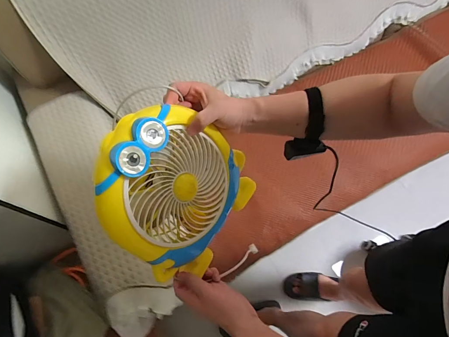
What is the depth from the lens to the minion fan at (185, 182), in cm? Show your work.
Edge pixels: (97, 155), (212, 259)
True span parallel to the image plane ≈ 25.7 cm
Span in pixels = √((212 - 97)² + (259 - 155)²) = 155 px
Focal length ≈ 280 px
Depth = focal length × true span / span in pixels = 280 × 25.7 / 155 = 46.4 cm
